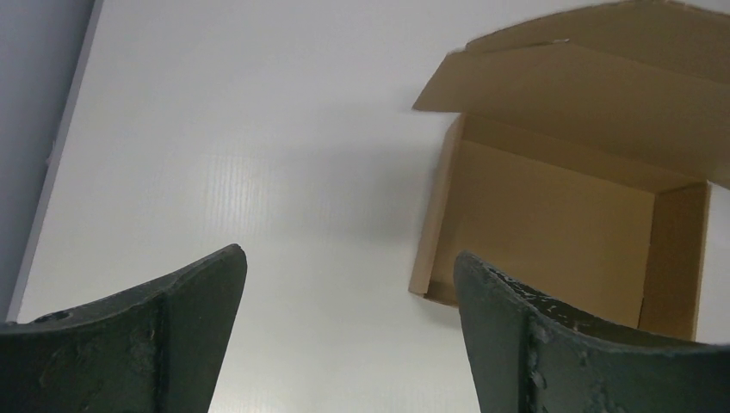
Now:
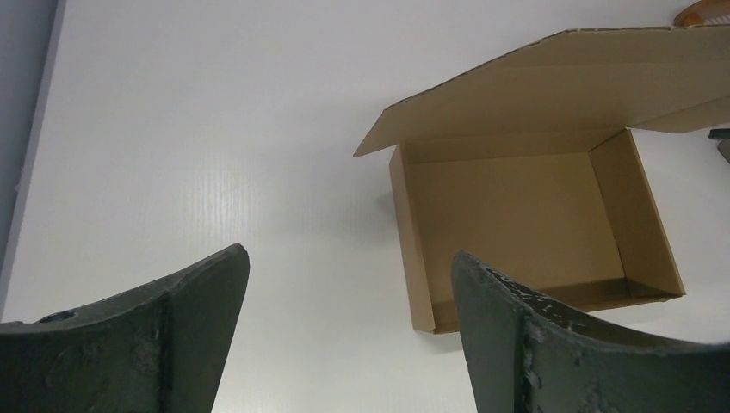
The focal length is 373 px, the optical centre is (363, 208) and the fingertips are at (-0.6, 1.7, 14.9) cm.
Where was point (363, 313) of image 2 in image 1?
[370, 310]
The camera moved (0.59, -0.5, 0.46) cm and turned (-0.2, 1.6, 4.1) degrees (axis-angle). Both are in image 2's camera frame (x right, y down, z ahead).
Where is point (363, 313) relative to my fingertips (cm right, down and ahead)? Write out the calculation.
Same point in image 1: (370, 310)
Lens distortion: small
With the camera's turn undone = (370, 310) rotated by (0.2, -1.6, -4.1) degrees = (367, 308)
Disparity in y = 308 − 313 = -5 px, too small to triangulate
Estimated depth ≈ 37.2 cm
Right of the camera = (x − centre x) × depth / focal length = (363 − 363) × 37.2 / 373 = 0.0 cm
Down from the camera = (y − centre y) × depth / focal length = (313 − 208) × 37.2 / 373 = 10.5 cm
From the fingertips = (right, down, depth) − fingertips = (0.0, 10.5, 37.2) − (-0.6, 1.7, 14.9) = (0.6, 8.8, 22.3) cm
Is that point where the fingertips would close? no
